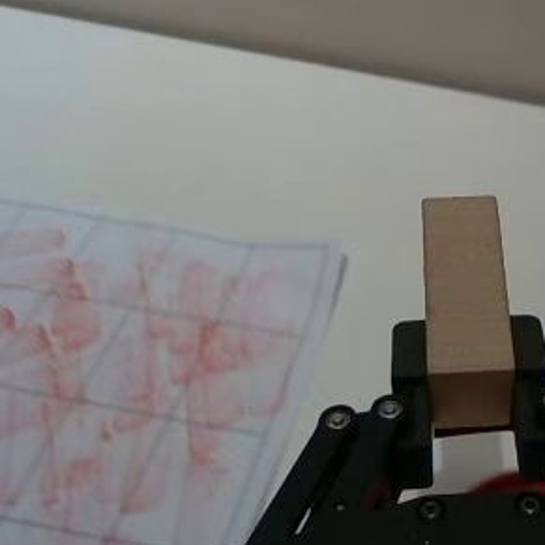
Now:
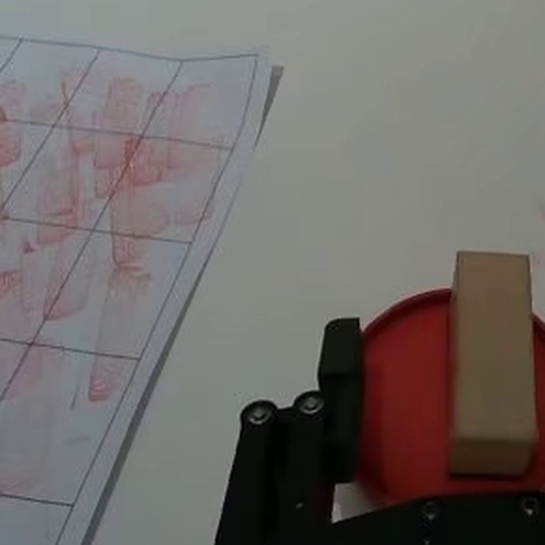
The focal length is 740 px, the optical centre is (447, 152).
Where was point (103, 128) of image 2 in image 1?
[179, 311]
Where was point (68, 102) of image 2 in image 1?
[144, 284]
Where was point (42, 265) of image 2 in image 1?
[119, 453]
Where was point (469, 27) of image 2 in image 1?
[522, 221]
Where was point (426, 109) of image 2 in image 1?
hidden
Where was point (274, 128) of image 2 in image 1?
[342, 317]
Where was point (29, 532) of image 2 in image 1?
out of view
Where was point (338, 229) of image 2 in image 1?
hidden
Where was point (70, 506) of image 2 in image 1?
out of view
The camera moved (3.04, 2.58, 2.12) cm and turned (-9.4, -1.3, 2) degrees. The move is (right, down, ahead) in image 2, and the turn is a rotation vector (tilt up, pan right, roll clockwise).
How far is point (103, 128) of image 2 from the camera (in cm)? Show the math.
In image 1: (179, 311)
Lens distortion: small
Without the rotation = (179, 311) rotated by (9.4, 1.3, -2) degrees = (207, 195)
Disparity in x = 207 - 103 = 104 px
Pixels from centre = 207 - 447 = -240 px
Depth = (focal length * move right - pixels from centre * move ahead) / disparity = (740 * 3.04 - (-240) * 2.12) / 104 = (2249.6 - (-508.8)) / 104 = 2758.4 / 104 = 26.5 cm
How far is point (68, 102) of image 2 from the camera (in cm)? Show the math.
In image 1: (144, 284)
Lens distortion: small
Without the rotation = (144, 284) rotated by (9.4, 1.3, -2) degrees = (171, 171)
Disparity in x = 171 - 68 = 103 px
Pixels from centre = 171 - 447 = -276 px
Depth = (focal length * move right - pixels from centre * move ahead) / disparity = (740 * 3.04 - (-276) * 2.12) / 103 = (2249.6 - (-585.12)) / 103 = 2834.72 / 103 = 27.5 cm
